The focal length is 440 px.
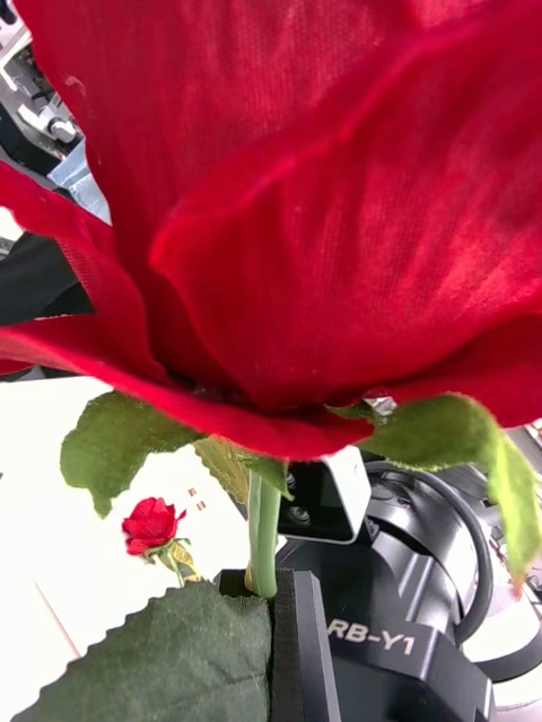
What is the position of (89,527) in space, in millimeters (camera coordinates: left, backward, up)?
(229, -564, -214)

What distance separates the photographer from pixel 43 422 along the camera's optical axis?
24.73 inches

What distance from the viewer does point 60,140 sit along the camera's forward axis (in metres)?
3.510

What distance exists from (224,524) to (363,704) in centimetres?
56.2

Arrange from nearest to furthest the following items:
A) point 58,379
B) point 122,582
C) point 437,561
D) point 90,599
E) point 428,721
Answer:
point 428,721
point 437,561
point 90,599
point 122,582
point 58,379

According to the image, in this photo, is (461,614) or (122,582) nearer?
(461,614)

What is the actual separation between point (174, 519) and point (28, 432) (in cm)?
22.9

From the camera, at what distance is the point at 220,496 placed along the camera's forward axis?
26.57 inches

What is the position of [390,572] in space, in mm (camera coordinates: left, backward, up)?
(-46, -168, -81)

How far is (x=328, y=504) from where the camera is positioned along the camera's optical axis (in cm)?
15.1

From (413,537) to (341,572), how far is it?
37mm

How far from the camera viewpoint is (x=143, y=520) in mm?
578

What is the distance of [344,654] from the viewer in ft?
0.455

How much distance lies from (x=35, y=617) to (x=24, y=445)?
21.6cm

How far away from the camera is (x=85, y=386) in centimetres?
76.8

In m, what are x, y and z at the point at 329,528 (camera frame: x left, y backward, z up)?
(-0.022, -0.157, -0.060)

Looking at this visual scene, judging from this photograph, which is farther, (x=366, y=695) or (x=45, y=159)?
(x=45, y=159)

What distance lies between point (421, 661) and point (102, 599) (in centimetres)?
48.9

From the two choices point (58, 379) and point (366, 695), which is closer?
point (366, 695)

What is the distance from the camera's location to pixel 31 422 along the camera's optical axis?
24.02 inches

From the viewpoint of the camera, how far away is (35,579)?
1.543 feet

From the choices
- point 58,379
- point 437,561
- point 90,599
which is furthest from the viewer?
point 58,379

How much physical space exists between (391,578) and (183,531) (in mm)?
574
